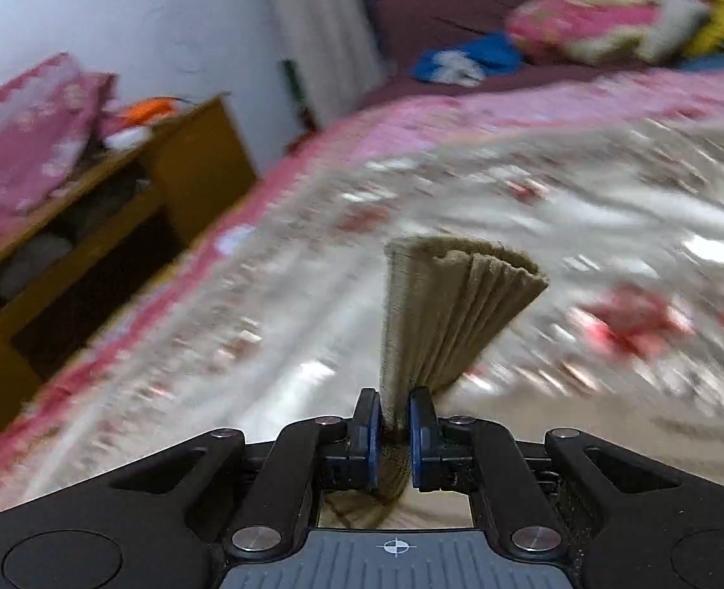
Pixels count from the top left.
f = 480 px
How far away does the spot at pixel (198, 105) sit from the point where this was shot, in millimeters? Approximately 1353 millimeters
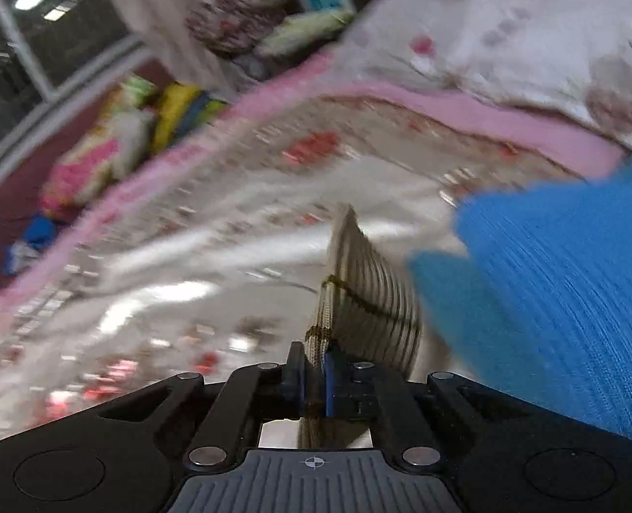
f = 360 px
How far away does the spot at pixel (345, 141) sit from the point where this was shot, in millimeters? Approximately 510 millimeters
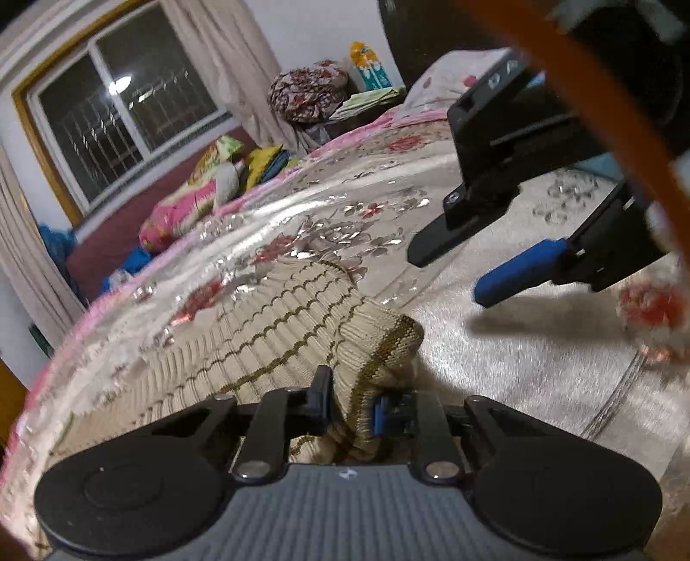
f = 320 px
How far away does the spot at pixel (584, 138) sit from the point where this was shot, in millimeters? Approximately 77 millimeters
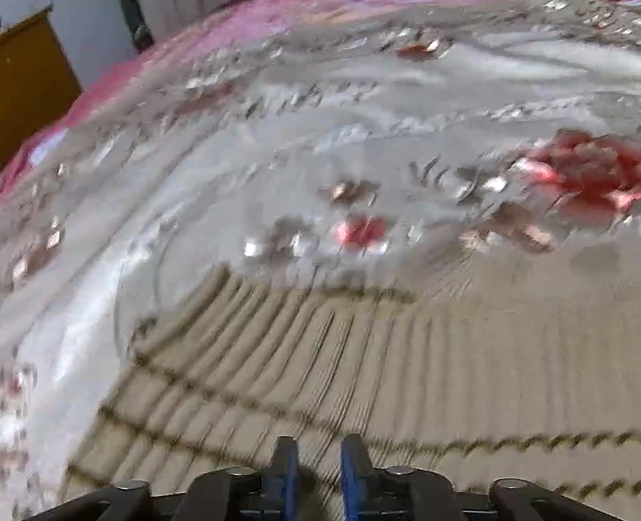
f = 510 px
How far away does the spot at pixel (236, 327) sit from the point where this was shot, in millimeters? Approximately 231 millimeters
